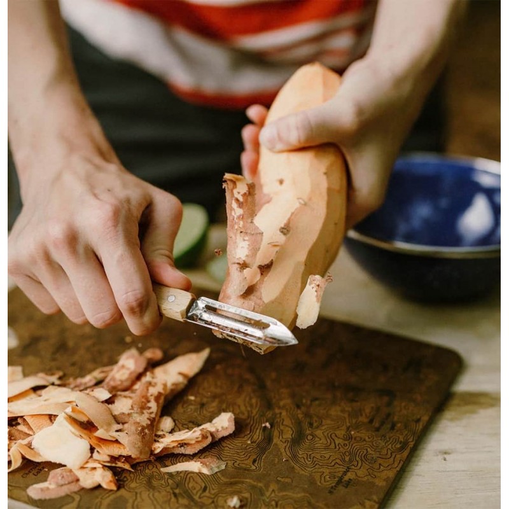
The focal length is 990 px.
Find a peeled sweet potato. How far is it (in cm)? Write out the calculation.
Position in the image: (285, 211)
Opposite edges: (254, 348), (320, 66)
Apparent span = √((320 − 254)² + (348 − 66)²) = 290 px
True span ≈ 16.6 cm
Depth = focal length × true span ÷ apparent span = 990 × 16.6 ÷ 290 = 56.7 cm
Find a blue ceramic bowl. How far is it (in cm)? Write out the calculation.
Position in the image: (434, 230)
Opposite edges: (389, 284), (492, 161)
Apparent span = √((492 − 389)² + (284 − 161)²) = 160 px
True span ≈ 12.2 cm
Depth = focal length × true span ÷ apparent span = 990 × 12.2 ÷ 160 = 75.5 cm
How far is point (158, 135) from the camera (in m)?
0.853
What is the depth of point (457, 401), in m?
0.610
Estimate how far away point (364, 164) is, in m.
0.620
